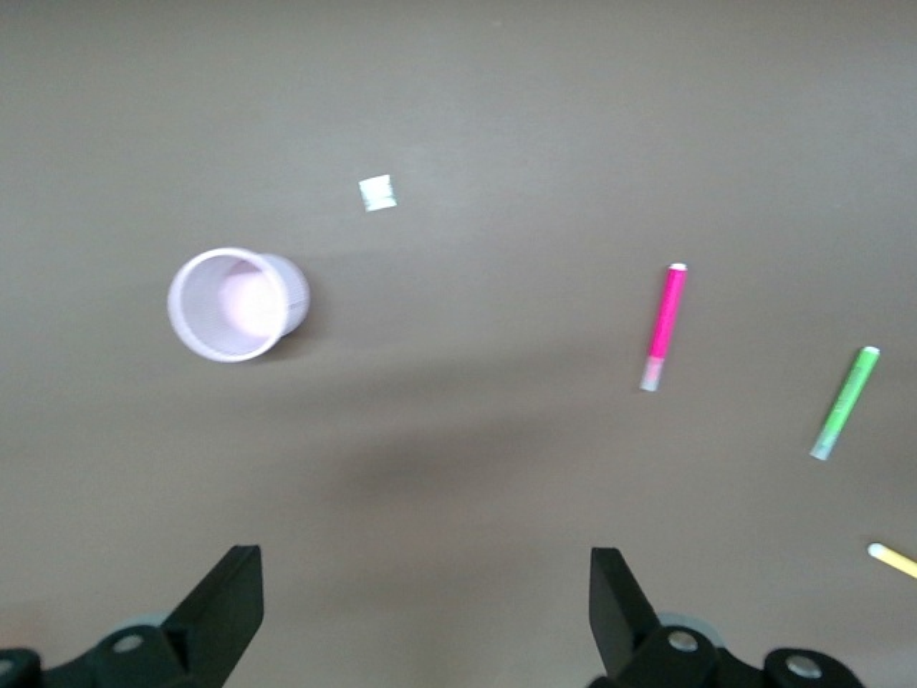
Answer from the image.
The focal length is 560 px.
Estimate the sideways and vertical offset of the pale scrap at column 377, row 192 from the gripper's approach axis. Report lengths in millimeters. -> 71 left; 178 up
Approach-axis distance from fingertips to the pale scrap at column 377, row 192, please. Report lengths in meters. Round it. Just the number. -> 0.37
